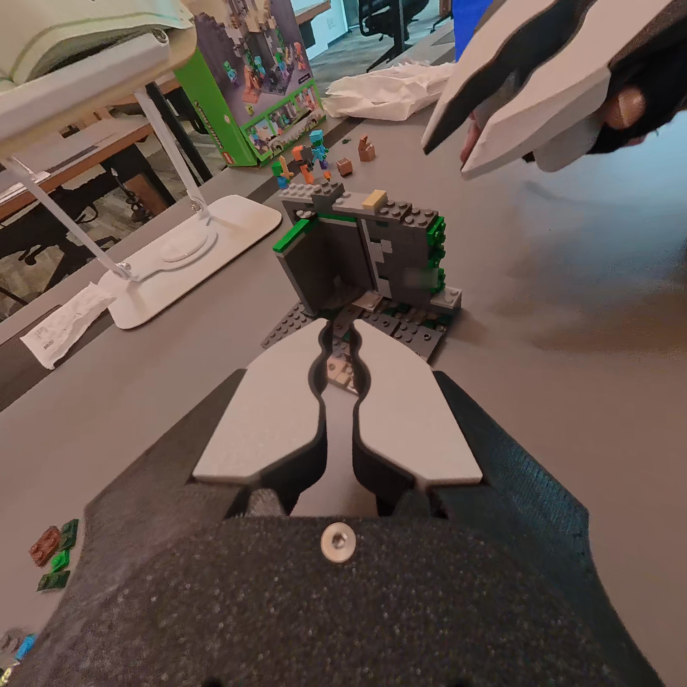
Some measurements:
[request] Verify: the spot at (678, 75) has smaller depth from the camera than the spot at (38, 264).
A. Yes
B. No
[reply] A
[request] Which would the camera see as farther away: the spot at (619, 238) or the spot at (344, 97)?
A. the spot at (619, 238)
B. the spot at (344, 97)
[reply] B
[request] the depth at the spot at (188, 563)?
A. 2.6 cm
B. 4.6 cm
[reply] B
[request] Which sits further from the lens, the spot at (324, 334) or the spot at (48, 588)?
A. the spot at (48, 588)
B. the spot at (324, 334)
[reply] A
